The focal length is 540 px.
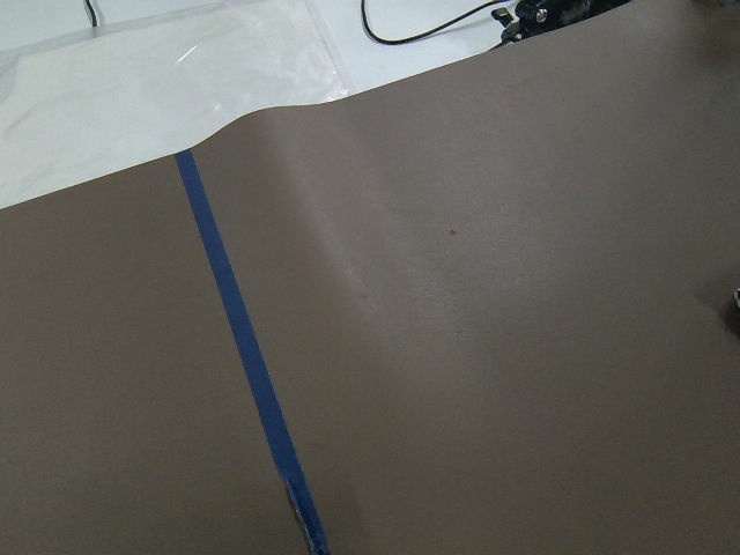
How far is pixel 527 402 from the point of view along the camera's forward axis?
0.809ft

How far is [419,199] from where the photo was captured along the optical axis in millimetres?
302

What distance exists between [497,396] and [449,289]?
0.192 feet

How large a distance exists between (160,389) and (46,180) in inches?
11.19

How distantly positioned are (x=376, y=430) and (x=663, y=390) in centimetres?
13.4

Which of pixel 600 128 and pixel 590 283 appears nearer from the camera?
pixel 590 283

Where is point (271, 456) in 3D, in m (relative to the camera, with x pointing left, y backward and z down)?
(0.044, -0.239, 0.078)

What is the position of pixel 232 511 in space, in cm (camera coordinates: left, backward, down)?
(5.9, -22.9, 9.8)

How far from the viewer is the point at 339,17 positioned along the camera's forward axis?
1.760ft

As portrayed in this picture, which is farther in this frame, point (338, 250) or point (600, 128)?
point (600, 128)

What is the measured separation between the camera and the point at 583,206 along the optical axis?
296 millimetres

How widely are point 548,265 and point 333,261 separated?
0.367 ft

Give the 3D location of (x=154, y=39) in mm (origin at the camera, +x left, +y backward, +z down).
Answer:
(210, -522, -234)

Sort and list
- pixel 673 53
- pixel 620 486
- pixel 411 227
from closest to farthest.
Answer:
pixel 620 486 → pixel 411 227 → pixel 673 53

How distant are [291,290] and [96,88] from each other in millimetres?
352

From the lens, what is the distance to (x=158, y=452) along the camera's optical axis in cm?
24.1

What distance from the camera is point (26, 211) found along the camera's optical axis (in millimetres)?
304

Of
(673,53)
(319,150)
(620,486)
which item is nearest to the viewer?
(620,486)

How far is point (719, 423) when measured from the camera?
24.0cm

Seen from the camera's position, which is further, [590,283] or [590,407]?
[590,283]

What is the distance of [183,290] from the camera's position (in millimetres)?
278

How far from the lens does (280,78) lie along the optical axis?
496 mm
